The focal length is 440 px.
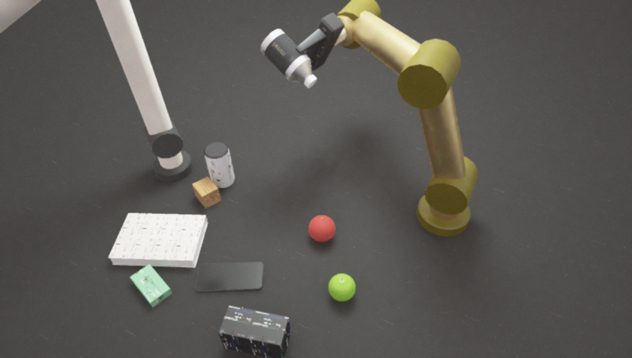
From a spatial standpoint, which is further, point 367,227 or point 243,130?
point 243,130

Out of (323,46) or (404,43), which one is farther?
(323,46)

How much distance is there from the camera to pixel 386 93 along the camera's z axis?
1557 millimetres

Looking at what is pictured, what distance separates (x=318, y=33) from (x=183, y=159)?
21.38 inches

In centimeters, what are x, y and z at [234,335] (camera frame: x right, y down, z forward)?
(-16.0, 30.8, 86.1)

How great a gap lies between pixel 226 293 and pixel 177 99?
0.818 metres

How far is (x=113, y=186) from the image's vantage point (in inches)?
49.37

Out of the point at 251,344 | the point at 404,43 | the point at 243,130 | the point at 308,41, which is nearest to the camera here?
the point at 251,344

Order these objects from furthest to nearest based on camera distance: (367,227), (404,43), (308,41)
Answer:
(367,227)
(308,41)
(404,43)

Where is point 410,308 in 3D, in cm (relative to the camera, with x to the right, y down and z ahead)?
(21.0, 28.8, 97.6)

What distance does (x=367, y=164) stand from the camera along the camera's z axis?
1.303m

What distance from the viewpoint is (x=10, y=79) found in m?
1.659

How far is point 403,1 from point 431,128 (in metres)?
1.369

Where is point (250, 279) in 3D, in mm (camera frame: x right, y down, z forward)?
(-154, 234, 1025)

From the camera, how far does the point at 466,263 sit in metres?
1.056

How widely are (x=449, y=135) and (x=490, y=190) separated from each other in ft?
1.191

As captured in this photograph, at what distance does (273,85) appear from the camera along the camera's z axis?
63.17 inches

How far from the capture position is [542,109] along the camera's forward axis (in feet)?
4.855

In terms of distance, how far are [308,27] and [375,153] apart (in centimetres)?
85.2

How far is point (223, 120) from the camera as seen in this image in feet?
4.799

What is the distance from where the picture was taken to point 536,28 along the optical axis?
187.8cm

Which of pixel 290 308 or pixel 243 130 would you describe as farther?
pixel 243 130

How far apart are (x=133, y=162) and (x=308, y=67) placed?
649 mm
